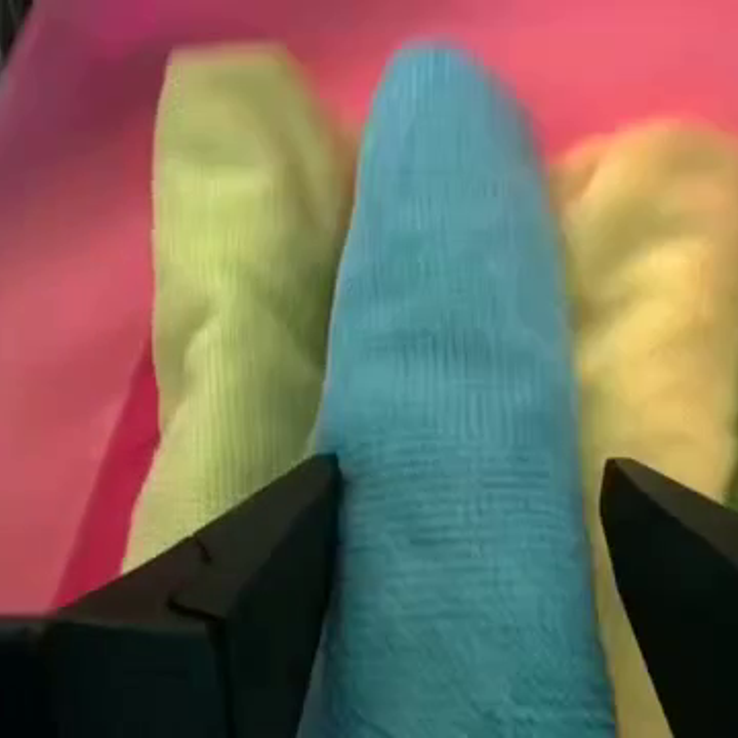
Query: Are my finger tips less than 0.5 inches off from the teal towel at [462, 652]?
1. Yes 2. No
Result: 2
